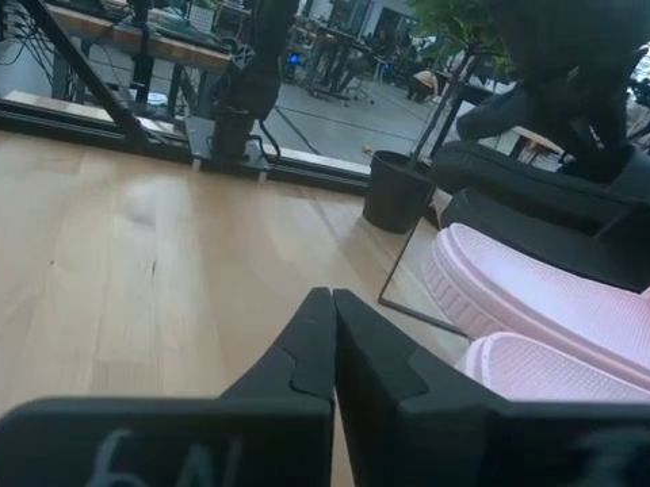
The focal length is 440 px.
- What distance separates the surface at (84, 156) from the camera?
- Roughly 56.9 cm
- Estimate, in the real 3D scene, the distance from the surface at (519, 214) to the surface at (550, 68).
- Roughly 11.8 cm
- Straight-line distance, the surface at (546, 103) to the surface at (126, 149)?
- Roughly 53.4 cm
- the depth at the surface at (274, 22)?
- Roughly 59.0 cm
